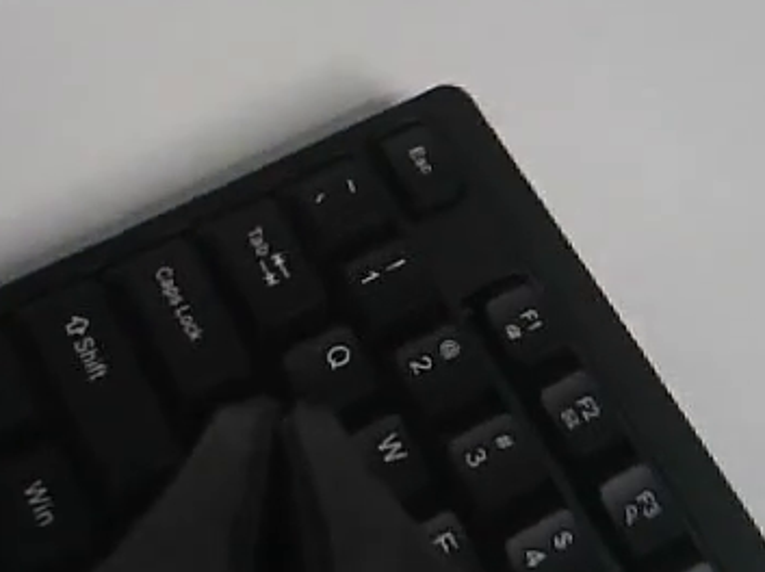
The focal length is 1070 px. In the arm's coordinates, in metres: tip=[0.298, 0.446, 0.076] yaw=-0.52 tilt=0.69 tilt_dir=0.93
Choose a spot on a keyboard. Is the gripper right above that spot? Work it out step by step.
Keyboard: at (89, 349)
Spot straight below the gripper: (212, 565)
Offset right in the image ~ -0.024 m
Offset up in the image ~ 0.037 m
Image right, in the arm's axes = (cos(yaw), sin(yaw)) = (cos(-0.52), sin(-0.52)) = (0.868, -0.497)
Image up, in the arm's axes = (-sin(yaw), cos(yaw)) = (0.497, 0.868)
Move = offset right * image right + offset up * image up = -0.024 * (0.868, -0.497) + 0.037 * (0.497, 0.868) = (-0.002, 0.044) m
Target = tip + move = (0.298, 0.446) + (-0.002, 0.044) = (0.296, 0.490) m
Distance to move = sqrt((-0.002)**2 + 0.044**2) = 0.044 m
Lined up (within 0.02 m)? 0.044 >= 0.02, so no
